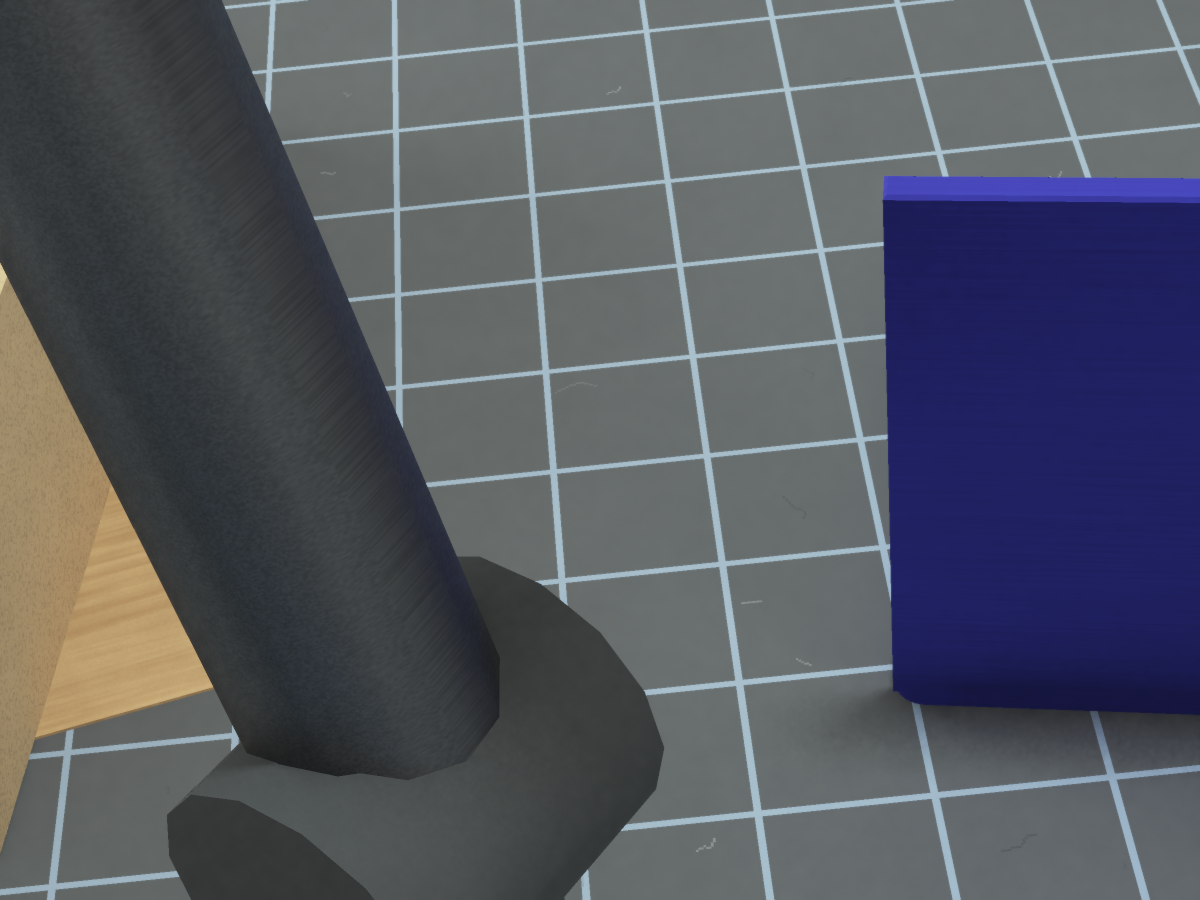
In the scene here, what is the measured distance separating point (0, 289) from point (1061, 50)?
18.30 inches

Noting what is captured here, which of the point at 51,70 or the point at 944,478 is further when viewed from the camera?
the point at 944,478

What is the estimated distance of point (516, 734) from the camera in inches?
20.10

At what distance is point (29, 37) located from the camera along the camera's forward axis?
41.4 cm

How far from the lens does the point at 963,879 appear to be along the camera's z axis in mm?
747

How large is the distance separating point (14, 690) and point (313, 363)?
0.372m

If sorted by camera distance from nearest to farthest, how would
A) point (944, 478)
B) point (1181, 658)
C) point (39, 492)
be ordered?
point (944, 478) → point (1181, 658) → point (39, 492)

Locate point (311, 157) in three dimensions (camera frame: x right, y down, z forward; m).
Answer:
(-0.115, -0.117, 1.036)

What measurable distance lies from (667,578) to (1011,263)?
24.2 centimetres

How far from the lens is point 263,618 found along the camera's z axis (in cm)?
47.6

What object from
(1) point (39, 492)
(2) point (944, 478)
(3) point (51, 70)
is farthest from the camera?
(1) point (39, 492)

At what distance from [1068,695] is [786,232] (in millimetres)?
258

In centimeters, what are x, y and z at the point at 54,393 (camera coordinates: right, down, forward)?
(-17.7, -1.8, 83.9)

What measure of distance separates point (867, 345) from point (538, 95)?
208 mm

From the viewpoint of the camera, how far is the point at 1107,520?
712 millimetres

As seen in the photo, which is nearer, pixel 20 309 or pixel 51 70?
pixel 51 70

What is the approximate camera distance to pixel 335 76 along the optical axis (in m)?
1.077

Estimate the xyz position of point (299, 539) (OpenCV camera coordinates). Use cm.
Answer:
(-5.4, 1.6, 46.8)

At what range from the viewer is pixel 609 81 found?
3.472ft

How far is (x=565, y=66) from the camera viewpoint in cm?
106.9

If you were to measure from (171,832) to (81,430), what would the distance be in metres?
0.366

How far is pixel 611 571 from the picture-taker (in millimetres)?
851

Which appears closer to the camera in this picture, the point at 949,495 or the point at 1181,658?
the point at 949,495
